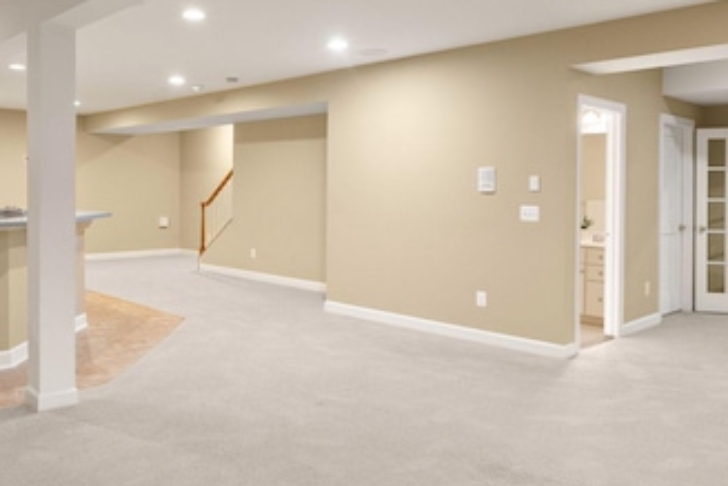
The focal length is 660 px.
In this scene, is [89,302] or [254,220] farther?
[254,220]

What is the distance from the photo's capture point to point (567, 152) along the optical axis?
5316 mm

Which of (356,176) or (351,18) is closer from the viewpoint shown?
(351,18)

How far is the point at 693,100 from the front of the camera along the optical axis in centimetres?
736

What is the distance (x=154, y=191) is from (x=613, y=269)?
836 cm

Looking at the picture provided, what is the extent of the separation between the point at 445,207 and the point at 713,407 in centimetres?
261

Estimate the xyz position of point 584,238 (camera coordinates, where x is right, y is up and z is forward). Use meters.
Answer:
(2.21, 0.07, 6.92)

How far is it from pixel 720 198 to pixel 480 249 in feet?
11.5

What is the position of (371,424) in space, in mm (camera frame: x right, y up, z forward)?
(30, -1014, 3839)

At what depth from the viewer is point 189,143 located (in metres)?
12.0

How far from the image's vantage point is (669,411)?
4.26m

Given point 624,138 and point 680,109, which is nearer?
point 624,138

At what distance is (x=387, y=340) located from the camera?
589cm

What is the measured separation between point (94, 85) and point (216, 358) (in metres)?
4.50

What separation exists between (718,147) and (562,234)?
3.49m

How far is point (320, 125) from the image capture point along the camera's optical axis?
340 inches

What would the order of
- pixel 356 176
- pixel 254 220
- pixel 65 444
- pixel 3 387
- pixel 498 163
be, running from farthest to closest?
pixel 254 220
pixel 356 176
pixel 498 163
pixel 3 387
pixel 65 444

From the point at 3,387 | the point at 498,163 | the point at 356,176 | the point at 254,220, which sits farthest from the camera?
the point at 254,220

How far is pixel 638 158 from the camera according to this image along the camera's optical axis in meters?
6.42

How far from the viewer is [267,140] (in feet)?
30.5

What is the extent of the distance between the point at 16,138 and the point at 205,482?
9.14 metres

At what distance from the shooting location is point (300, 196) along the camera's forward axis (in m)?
8.81

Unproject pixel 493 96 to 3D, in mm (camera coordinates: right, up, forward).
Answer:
(1103, 1274, 5717)
